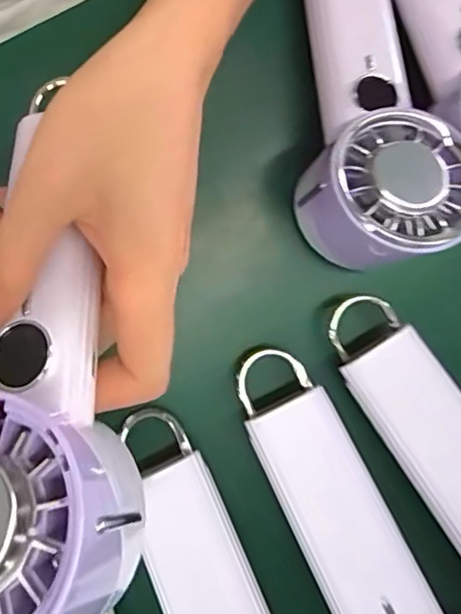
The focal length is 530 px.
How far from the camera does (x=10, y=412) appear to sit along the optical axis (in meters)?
0.160

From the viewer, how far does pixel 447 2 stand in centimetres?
25.8

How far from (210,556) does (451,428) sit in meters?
0.119

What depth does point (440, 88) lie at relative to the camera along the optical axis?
0.263m

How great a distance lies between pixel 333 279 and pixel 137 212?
0.155 metres

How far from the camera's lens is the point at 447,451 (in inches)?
11.09

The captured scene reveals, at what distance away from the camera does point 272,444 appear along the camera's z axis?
27.5cm

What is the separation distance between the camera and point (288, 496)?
0.276 meters

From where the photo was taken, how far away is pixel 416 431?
281 millimetres

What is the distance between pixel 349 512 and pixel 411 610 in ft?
0.124

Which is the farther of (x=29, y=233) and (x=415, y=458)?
(x=415, y=458)

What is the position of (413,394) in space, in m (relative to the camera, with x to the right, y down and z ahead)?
(0.078, 0.032, 0.281)

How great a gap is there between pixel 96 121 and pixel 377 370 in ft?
0.593

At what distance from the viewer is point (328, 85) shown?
0.257 meters

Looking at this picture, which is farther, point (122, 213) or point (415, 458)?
point (415, 458)

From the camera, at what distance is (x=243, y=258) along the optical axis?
0.312 meters

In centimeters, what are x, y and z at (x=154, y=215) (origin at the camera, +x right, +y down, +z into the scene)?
(-2.5, -3.1, 16.9)

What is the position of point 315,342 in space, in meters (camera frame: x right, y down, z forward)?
(0.040, 0.012, 0.303)

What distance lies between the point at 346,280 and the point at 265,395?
0.231 ft

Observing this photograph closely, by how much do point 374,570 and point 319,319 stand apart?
103 mm
